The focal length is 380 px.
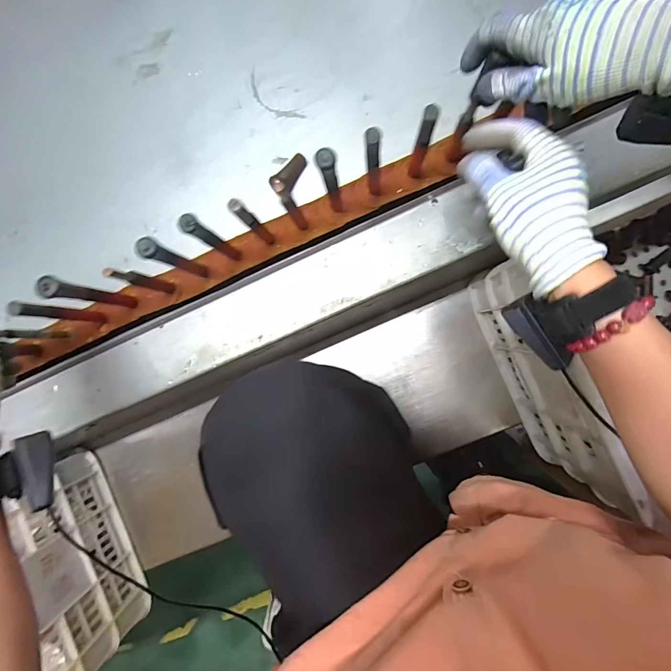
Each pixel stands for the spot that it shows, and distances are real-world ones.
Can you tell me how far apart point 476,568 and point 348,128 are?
51.1 centimetres

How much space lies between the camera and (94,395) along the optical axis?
54.2 cm

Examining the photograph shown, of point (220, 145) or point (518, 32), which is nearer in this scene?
point (518, 32)

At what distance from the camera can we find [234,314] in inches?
21.07

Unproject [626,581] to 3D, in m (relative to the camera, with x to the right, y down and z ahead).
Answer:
(0.157, 0.133, 0.203)

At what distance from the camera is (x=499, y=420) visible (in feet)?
2.176

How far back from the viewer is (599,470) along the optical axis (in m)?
0.458

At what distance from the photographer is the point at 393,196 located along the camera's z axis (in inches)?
18.96

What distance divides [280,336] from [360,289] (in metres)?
0.126

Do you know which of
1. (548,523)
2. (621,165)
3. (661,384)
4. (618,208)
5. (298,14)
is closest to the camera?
(661,384)

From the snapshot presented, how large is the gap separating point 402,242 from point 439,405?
0.329 meters

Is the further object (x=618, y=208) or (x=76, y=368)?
(x=76, y=368)

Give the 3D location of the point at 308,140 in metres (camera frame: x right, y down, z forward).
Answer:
(-0.038, -0.267, 0.516)

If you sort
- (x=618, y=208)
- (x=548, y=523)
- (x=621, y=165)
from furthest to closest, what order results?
(x=621, y=165) > (x=618, y=208) > (x=548, y=523)

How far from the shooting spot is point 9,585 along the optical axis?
0.965ft

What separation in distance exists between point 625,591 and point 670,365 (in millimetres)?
149

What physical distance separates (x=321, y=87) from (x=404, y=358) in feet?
1.444

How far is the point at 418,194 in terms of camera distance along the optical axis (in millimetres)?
487

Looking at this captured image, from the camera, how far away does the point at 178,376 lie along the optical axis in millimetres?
526

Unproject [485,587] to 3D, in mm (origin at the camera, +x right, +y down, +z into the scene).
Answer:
(88, 148, 221)

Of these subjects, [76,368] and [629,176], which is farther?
[76,368]

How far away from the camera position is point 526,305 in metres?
0.333

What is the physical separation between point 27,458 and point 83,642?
0.433 m
